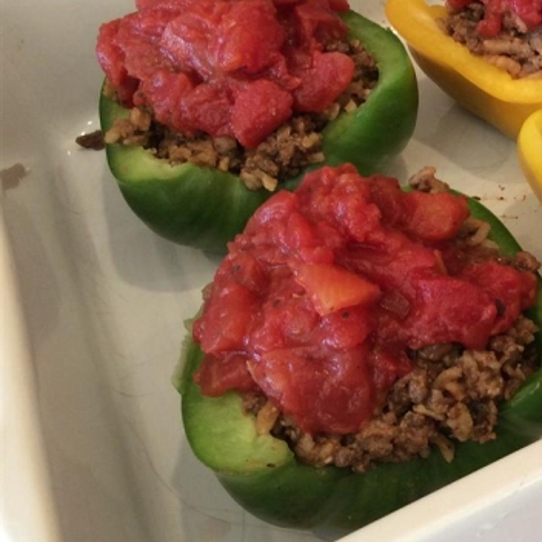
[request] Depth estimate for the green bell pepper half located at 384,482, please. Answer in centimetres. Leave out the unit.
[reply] 36.1
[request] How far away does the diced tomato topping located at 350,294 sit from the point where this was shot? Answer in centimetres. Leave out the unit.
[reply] 35.8
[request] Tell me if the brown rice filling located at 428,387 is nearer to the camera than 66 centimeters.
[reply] yes
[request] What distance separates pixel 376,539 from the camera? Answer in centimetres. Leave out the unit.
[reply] 31.7
